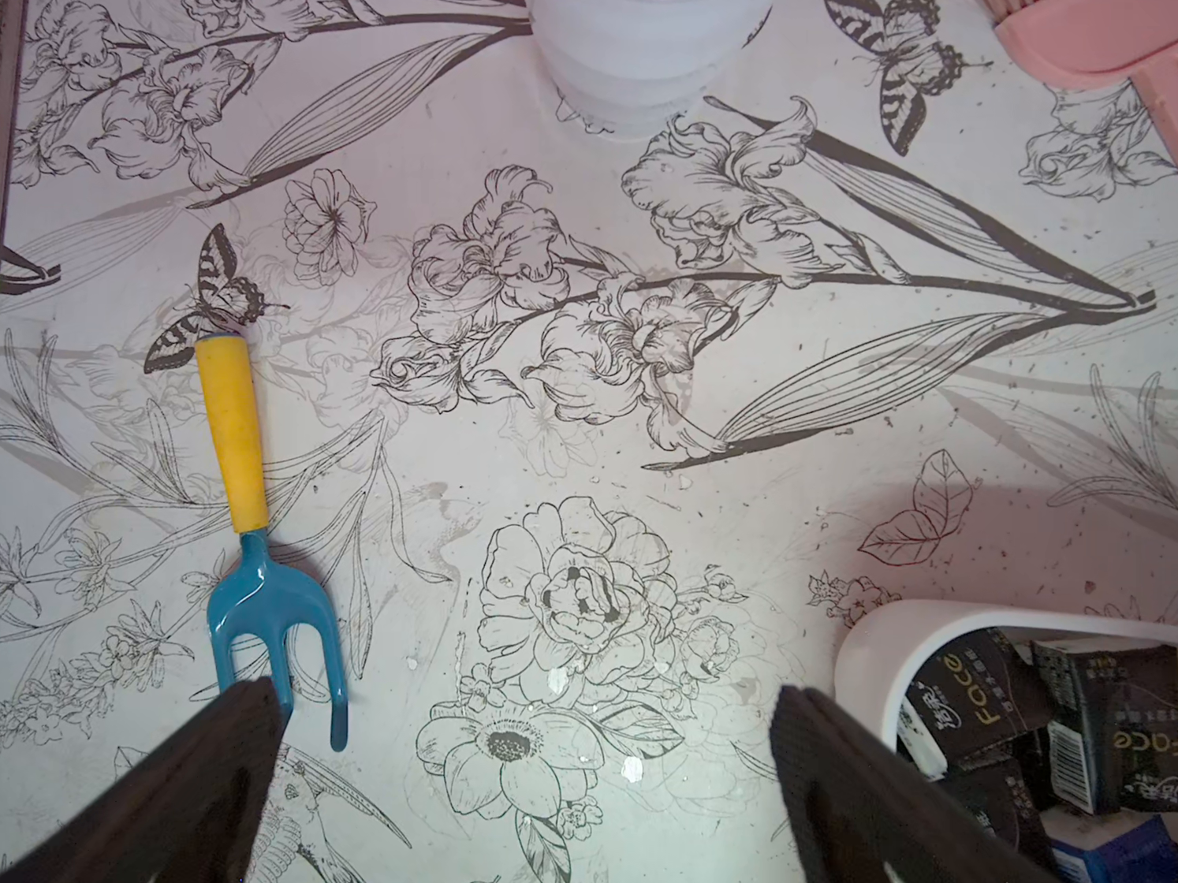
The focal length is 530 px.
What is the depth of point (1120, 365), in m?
0.275
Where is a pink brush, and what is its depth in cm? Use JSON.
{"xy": [1101, 17], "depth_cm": 28.0}
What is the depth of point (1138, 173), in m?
0.279
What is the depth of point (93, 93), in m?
0.327
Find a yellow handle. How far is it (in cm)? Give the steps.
Location: (224, 349)
Endpoints: (218, 335), (255, 528)
Size in the image = sqrt((255 - 218)**2 + (528 - 335)**2) = 197 px
Actual size ~ 10.1 cm
Depth = focal length * actual size / size in the image = 530 * 10.1 / 197 = 27.2 cm
